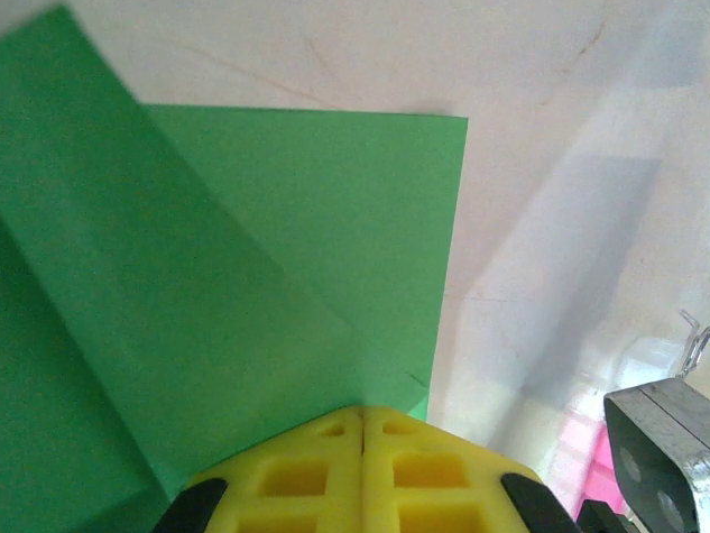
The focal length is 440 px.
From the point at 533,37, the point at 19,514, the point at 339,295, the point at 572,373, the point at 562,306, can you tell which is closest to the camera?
the point at 19,514

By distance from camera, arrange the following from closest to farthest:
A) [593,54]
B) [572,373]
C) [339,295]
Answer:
[339,295] → [593,54] → [572,373]

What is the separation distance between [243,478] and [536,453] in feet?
0.57

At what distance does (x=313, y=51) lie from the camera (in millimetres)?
61

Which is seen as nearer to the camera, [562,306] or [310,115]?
[310,115]

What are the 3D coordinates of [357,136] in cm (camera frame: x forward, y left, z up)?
(7.0, 0.0, 2.1)

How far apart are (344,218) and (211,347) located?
29 mm

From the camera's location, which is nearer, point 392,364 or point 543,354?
point 392,364

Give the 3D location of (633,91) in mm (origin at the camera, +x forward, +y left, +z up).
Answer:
(149, -95, 60)

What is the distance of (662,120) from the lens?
181 millimetres

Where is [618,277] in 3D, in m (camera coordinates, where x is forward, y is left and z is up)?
(0.205, -0.124, -0.005)

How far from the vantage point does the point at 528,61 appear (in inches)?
3.90

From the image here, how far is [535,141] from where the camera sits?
0.11 metres

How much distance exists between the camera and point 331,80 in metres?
0.06

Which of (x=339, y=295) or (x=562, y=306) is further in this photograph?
(x=562, y=306)

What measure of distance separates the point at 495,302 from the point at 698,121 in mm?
189

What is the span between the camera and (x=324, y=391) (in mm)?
82

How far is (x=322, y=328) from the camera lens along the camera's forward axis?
0.08 metres

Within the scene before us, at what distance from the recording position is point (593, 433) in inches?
10.68

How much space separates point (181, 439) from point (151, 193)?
0.04 m

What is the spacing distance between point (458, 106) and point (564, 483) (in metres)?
0.25

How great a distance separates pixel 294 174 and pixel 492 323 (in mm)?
84

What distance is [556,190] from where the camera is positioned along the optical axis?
0.13 metres
